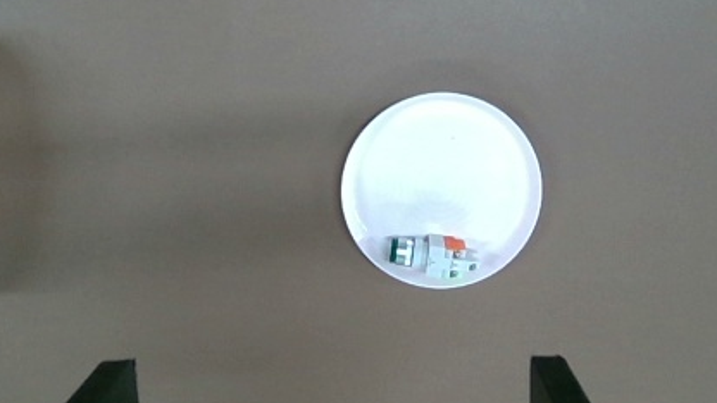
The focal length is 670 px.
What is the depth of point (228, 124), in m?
0.63
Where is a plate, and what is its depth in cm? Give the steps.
Pixel: (440, 164)
Opposite edges: (342, 191), (542, 191)
Apparent span = 542 − 342 = 200 px
Real span ≈ 18.6 cm
Depth = focal length × real span / apparent span = 670 × 18.6 / 200 = 62.3 cm
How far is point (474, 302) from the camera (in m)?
0.65
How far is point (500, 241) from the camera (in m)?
0.63
